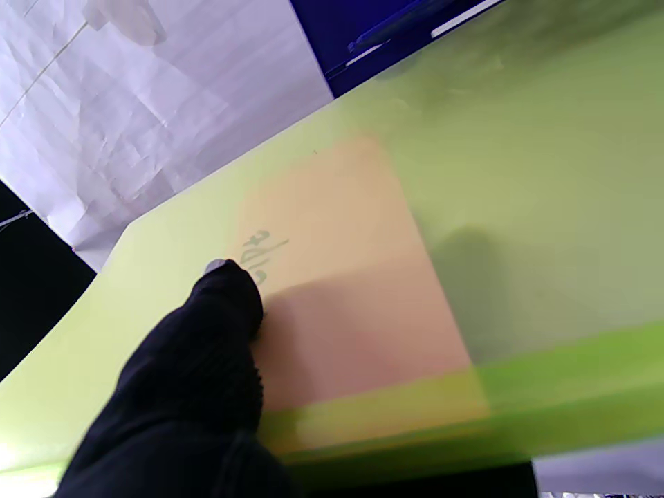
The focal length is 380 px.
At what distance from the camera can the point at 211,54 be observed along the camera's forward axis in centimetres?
51.4

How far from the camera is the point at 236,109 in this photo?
1.834ft

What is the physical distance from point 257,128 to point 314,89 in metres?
0.102

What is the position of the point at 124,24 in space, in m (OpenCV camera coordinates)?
(-0.283, -0.306, 0.490)

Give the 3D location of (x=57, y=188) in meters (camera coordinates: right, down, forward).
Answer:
(-0.535, -0.119, 0.676)

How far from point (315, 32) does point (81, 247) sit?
2.504 ft

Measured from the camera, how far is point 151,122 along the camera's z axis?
570mm

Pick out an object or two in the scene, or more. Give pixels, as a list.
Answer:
- orange receipt [346,277]

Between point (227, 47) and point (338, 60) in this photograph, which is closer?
point (338, 60)

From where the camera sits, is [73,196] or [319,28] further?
[73,196]

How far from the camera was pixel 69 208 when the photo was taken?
0.704 m

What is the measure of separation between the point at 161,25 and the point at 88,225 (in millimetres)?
439

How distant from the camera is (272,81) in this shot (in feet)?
1.768

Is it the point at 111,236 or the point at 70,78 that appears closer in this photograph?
the point at 70,78

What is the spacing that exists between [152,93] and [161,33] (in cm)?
8.5

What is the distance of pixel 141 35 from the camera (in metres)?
0.498

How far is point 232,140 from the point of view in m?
0.586

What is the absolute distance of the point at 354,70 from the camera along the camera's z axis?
11.07 inches
